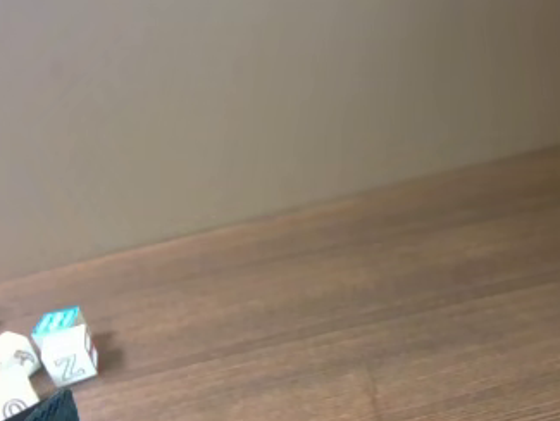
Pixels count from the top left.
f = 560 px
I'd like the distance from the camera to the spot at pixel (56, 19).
0.552 m

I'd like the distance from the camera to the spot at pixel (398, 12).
0.580 m

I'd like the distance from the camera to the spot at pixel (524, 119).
0.638 m

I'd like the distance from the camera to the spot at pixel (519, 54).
0.609 m

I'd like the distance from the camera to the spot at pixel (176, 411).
0.382 m

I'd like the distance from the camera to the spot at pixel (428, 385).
0.345 m

